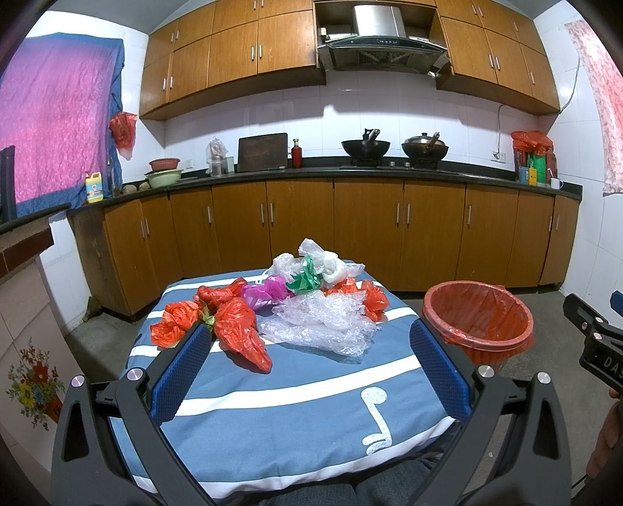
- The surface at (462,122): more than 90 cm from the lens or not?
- yes
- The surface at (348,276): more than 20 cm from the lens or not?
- yes
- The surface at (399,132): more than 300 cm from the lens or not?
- no
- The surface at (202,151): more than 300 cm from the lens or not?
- no
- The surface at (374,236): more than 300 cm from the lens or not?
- no
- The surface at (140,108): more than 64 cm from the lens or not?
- yes
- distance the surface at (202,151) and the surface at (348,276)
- Around 203 cm.
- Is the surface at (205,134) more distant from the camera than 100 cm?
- yes
